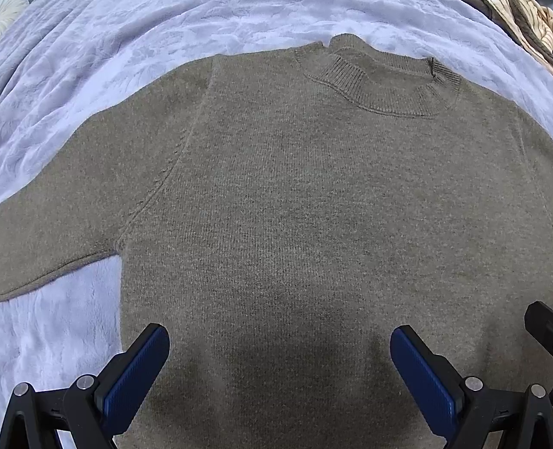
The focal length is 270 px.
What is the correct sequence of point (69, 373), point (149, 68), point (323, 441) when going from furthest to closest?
point (149, 68), point (69, 373), point (323, 441)

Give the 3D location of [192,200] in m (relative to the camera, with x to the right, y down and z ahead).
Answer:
(-0.056, -0.017, 0.171)

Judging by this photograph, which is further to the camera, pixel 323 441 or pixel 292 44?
pixel 292 44

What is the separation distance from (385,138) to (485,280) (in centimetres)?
12.9

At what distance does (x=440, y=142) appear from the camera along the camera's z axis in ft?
0.598

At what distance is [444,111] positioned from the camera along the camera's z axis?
0.623 feet

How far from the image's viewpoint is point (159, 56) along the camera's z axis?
9.50 inches

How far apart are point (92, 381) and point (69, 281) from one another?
0.164 m

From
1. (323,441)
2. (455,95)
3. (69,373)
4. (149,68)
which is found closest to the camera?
(323,441)

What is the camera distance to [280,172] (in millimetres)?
172

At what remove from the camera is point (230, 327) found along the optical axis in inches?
5.74

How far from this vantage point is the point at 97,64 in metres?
0.276

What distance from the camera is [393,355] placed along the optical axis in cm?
10.1

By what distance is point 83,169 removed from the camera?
0.194 m

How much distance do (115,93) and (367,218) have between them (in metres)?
0.289

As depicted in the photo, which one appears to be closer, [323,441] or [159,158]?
[323,441]

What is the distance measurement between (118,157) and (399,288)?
23.6 cm

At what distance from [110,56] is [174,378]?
16.14 inches

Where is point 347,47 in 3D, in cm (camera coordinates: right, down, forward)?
(6.4, -16.5, 19.9)

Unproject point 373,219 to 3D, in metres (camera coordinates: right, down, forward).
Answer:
(0.061, -0.004, 0.158)

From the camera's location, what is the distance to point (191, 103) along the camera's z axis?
202mm

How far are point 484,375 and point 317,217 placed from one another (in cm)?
16.7

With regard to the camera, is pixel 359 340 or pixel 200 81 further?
pixel 200 81
